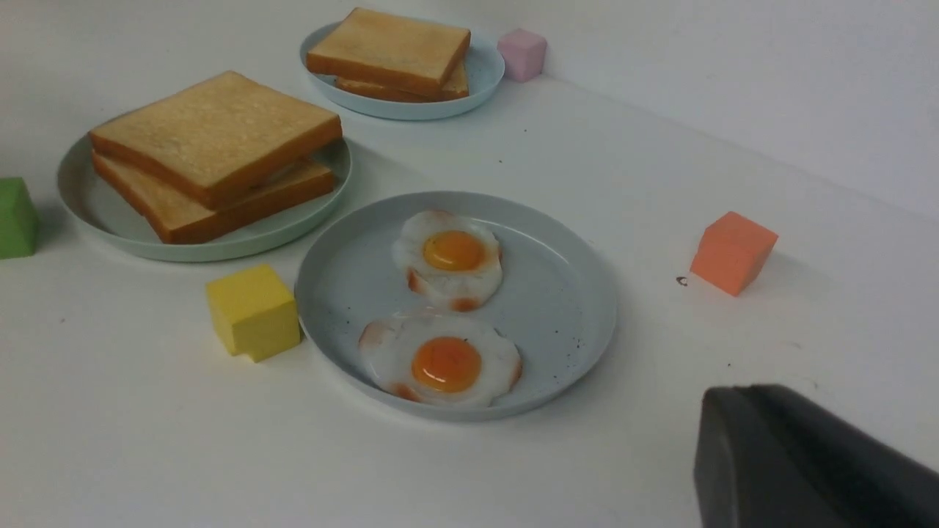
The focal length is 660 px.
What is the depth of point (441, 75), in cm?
55.2
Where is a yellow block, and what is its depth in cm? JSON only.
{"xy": [252, 305], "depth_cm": 33.9}
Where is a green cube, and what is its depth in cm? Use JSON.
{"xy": [17, 211], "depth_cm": 38.4}
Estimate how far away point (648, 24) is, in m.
0.581
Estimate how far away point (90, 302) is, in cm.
37.5
